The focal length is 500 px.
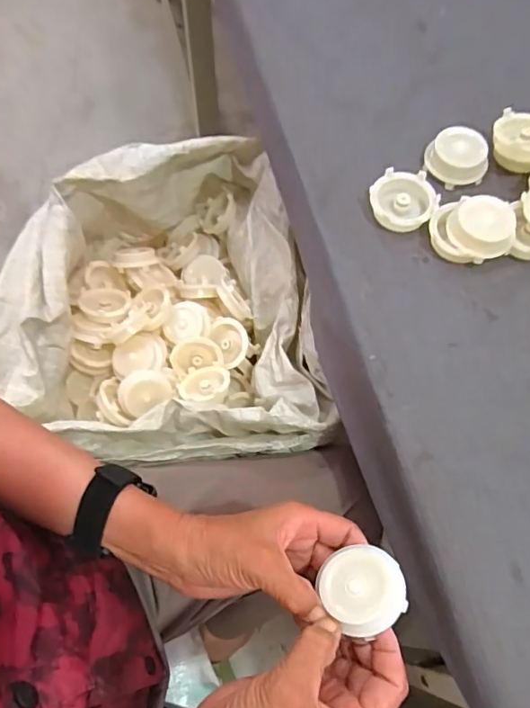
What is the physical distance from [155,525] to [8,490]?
10.3 cm

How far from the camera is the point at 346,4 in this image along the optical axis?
2.148ft

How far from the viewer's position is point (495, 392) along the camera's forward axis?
1.321ft

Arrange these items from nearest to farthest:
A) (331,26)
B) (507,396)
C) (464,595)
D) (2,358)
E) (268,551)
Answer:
(268,551) < (464,595) < (507,396) < (2,358) < (331,26)

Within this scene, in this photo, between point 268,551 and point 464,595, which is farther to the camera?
point 464,595

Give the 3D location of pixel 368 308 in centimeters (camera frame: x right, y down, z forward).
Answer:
(8.9, -2.8, 44.5)

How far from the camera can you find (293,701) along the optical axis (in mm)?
236

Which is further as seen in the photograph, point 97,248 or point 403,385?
point 97,248

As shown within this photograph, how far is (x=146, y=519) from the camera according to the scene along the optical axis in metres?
0.31

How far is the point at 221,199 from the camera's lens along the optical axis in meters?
0.74

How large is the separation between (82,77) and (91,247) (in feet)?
3.68

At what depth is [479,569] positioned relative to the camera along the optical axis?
0.33 metres

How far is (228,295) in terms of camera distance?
0.62 meters

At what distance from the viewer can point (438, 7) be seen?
24.55 inches

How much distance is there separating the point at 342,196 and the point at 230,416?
0.752 ft

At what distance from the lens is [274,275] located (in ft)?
2.08

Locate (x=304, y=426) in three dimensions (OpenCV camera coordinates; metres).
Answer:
(0.039, 0.079, 0.476)

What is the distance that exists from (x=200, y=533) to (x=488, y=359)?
0.28m

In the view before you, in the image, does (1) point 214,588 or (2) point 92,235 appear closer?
(1) point 214,588

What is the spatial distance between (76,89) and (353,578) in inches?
64.65

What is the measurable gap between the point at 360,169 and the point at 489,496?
32.8 centimetres

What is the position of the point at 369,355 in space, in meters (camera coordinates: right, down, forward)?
(0.087, 0.011, 0.422)

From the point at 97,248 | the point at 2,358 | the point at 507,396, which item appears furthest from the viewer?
the point at 97,248
